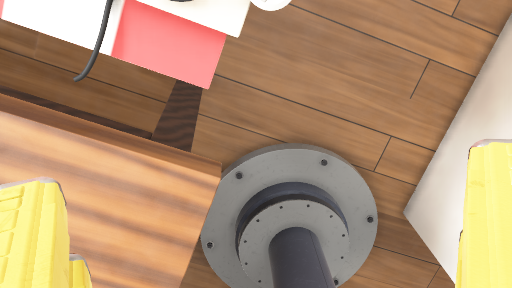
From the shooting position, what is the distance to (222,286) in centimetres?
145.8

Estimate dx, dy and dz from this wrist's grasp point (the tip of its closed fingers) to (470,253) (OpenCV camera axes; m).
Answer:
(0.040, -0.002, -0.057)

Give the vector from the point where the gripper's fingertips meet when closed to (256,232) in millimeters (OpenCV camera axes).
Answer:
(-1, 221, 1084)

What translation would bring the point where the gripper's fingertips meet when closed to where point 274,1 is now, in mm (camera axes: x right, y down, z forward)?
(14, -154, 263)

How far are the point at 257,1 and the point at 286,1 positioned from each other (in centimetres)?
2.7

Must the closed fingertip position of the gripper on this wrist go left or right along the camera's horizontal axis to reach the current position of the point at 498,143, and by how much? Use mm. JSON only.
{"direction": "right", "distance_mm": 66}

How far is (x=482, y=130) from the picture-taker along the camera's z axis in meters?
1.158

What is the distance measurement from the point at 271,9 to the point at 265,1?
21 millimetres

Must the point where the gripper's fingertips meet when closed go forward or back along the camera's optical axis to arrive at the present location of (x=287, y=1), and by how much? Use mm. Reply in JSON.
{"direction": "forward", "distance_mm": 269}

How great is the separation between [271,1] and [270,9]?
0.40 inches

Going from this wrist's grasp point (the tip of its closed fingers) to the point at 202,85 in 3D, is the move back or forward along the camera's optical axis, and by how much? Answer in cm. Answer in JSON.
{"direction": "forward", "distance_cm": 35.7}

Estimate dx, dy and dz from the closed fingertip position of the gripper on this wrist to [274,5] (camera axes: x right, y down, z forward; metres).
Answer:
(0.014, -0.152, 0.266)

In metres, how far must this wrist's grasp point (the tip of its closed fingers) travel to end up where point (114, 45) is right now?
0.391

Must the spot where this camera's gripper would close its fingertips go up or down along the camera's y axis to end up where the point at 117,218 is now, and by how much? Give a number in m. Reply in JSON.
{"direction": "down", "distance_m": 0.070}

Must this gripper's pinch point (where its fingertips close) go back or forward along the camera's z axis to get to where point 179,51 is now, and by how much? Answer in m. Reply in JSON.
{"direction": "forward", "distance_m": 0.341}

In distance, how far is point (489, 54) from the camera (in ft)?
4.031

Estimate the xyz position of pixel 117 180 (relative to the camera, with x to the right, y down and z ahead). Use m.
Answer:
(-0.167, 0.044, 0.537)

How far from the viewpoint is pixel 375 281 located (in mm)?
1491

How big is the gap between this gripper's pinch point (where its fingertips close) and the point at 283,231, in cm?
110.2

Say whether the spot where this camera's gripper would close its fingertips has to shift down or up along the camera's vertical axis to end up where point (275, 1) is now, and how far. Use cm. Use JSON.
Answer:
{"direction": "up", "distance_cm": 15.4}
